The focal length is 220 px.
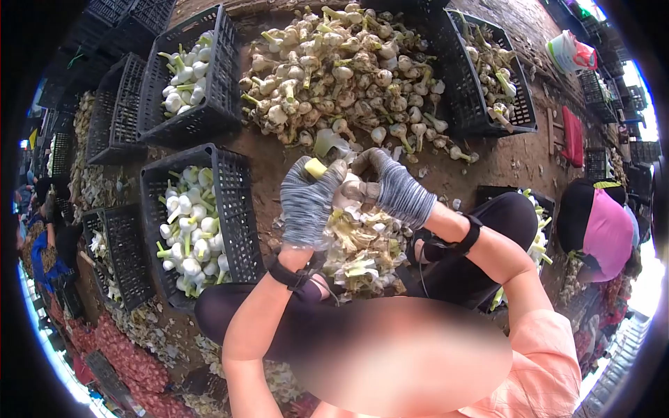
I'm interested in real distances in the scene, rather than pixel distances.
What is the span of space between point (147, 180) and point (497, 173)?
51.14 inches

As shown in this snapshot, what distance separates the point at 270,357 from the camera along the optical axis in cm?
68.7

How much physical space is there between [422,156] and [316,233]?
0.572 metres

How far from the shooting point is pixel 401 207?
0.847 feet

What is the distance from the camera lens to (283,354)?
0.693 m

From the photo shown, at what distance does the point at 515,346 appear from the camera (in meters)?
0.158

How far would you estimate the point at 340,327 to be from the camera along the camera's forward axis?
72.2cm

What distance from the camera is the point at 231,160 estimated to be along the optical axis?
53.4 centimetres

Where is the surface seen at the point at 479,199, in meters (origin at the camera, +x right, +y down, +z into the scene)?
(0.558, -0.054, 0.739)

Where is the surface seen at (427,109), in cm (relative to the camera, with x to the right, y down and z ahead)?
(31.3, -37.8, 67.4)

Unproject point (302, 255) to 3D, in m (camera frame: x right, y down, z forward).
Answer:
(-0.050, 0.054, 0.266)

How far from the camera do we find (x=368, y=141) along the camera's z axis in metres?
0.670

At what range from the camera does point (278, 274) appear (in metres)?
0.264

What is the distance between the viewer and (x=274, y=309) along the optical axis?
0.268 meters

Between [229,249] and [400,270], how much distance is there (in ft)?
1.504

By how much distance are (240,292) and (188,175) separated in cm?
44.3

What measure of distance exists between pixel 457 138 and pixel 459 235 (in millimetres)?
592
